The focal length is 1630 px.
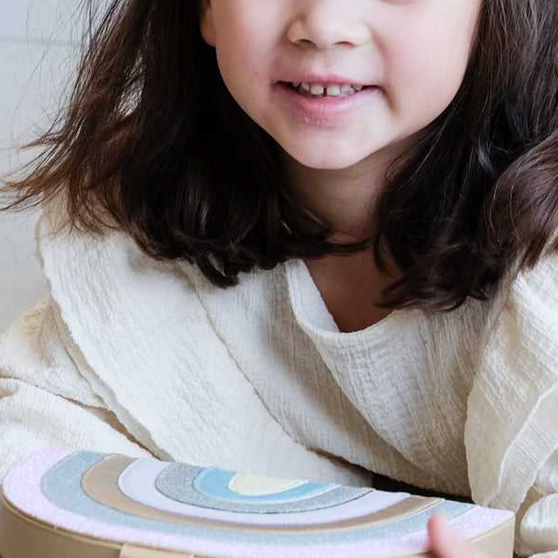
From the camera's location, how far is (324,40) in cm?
83

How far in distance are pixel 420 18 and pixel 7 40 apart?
2070 millimetres

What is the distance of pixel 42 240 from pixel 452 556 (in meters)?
0.39

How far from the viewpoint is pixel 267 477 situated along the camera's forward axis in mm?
830

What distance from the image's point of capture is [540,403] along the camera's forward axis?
0.84 m

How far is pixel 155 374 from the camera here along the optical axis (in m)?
0.96

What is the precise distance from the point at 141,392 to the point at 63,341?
0.06 meters

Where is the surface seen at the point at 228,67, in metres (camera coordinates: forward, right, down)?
(0.88, -0.03, -0.11)

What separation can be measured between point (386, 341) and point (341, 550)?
0.27 metres

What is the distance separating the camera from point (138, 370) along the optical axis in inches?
37.6

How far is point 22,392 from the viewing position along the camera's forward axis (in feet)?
3.08

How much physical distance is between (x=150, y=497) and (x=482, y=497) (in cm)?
22

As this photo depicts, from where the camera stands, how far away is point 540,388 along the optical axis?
0.85 meters

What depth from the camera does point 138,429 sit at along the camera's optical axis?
0.95 metres

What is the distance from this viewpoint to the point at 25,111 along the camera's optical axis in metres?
2.31

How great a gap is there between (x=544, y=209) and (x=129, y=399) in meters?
0.26

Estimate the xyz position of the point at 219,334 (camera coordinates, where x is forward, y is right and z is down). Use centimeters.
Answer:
(98, -4, 3)

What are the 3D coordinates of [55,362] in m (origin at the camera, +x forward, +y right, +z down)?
(0.96, -0.13, 0.05)
